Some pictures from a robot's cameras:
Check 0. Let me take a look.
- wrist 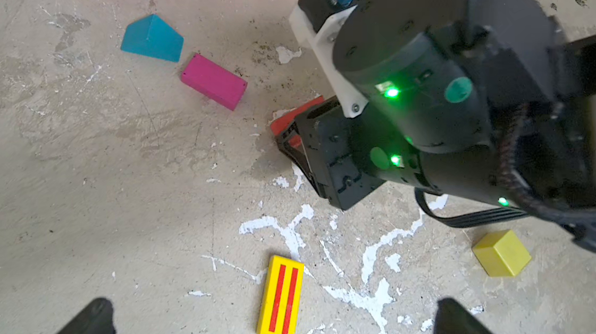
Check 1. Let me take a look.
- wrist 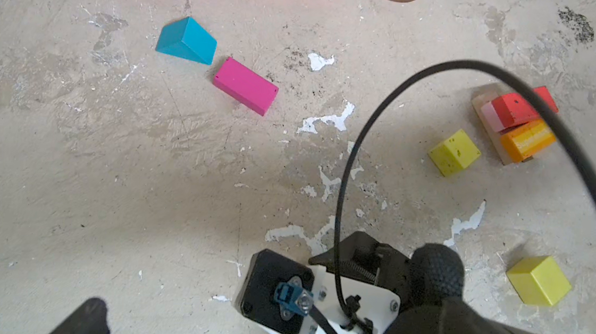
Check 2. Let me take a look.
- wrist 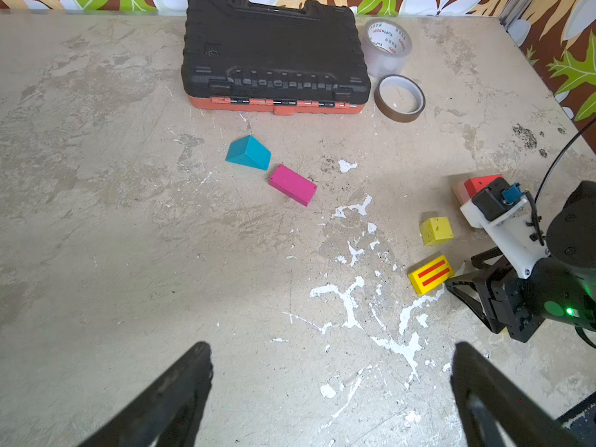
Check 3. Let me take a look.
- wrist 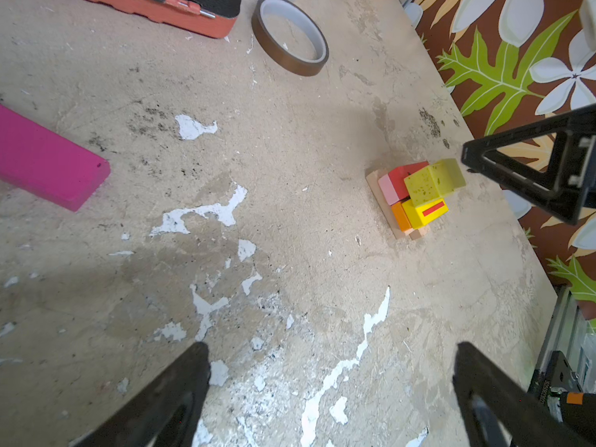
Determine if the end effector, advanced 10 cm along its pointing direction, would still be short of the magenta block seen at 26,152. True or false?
False
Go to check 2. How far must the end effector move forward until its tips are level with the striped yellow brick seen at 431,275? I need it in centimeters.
About 21.7 cm
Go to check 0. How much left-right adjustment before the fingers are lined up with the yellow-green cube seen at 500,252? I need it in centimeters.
Right: 21.2 cm
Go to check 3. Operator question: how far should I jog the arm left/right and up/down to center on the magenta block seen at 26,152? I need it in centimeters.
Left: 15.1 cm; up: 5.2 cm
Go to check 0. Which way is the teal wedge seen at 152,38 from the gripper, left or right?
Left
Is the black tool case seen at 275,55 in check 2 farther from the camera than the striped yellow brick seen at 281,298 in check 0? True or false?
True
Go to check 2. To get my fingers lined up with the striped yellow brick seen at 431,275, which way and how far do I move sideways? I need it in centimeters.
Right: 13.7 cm
